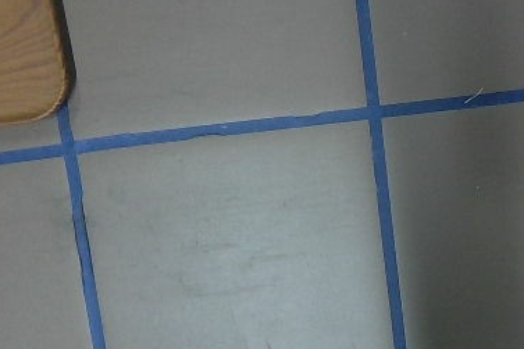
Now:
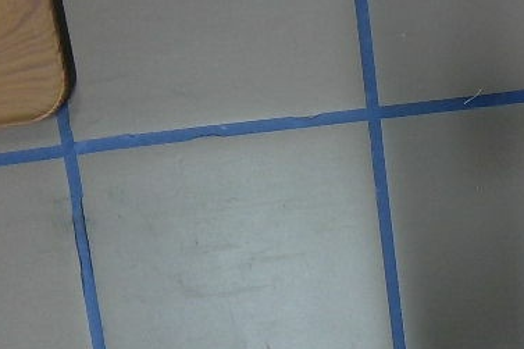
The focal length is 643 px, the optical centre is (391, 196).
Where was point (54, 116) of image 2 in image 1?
[54, 115]
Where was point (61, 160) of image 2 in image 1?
[61, 159]
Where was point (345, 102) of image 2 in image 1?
[346, 101]
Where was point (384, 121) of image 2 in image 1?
[385, 120]
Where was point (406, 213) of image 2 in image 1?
[407, 212]
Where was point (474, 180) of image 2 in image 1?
[475, 179]
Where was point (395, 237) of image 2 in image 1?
[396, 236]
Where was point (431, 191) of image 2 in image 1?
[432, 190]
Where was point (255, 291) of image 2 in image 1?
[255, 290]
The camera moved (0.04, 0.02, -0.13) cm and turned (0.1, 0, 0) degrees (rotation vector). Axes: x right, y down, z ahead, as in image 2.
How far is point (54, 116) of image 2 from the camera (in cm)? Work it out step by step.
Match in image 1: (54, 115)
Lens distortion: small
Corrected for the turn = (54, 115) rotated by (-0.1, 0, 0) degrees = (54, 116)
Disparity in x = 54 - 54 = 0 px, too small to triangulate
Estimated depth ~ 50.3 cm
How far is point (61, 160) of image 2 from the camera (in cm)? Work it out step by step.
Match in image 1: (61, 159)
Lens distortion: small
Corrected for the turn = (61, 159) rotated by (-0.1, 0, 0) degrees = (61, 160)
Disparity in x = 61 - 61 = 0 px, too small to triangulate
Estimated depth ~ 50.7 cm
